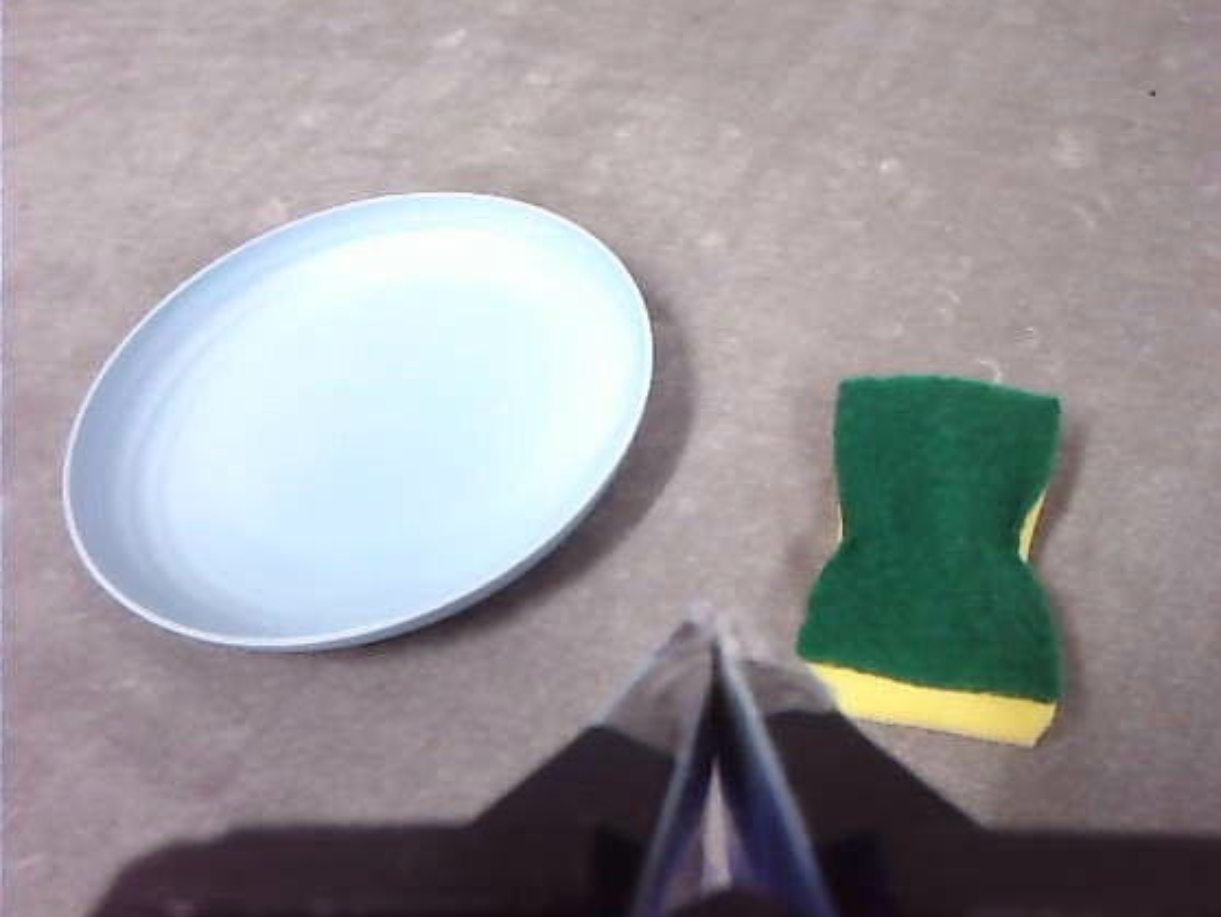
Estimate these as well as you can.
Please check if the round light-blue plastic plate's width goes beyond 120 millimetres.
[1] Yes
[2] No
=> 1
